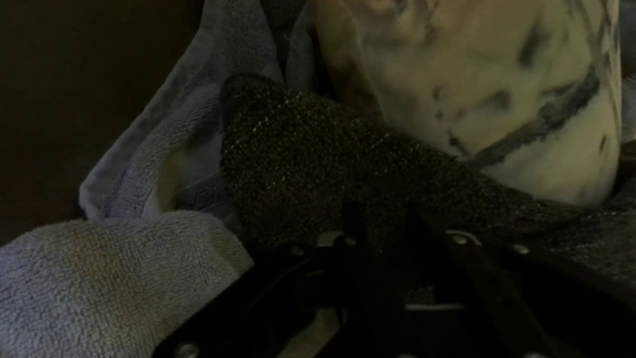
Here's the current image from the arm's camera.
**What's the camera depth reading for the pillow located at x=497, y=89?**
8.0 inches

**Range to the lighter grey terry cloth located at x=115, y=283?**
5.9 inches

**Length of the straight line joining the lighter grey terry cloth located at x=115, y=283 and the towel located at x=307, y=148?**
4.3 inches

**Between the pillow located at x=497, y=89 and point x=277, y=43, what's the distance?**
7.2 inches

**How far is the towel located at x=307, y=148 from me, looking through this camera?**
7.8 inches

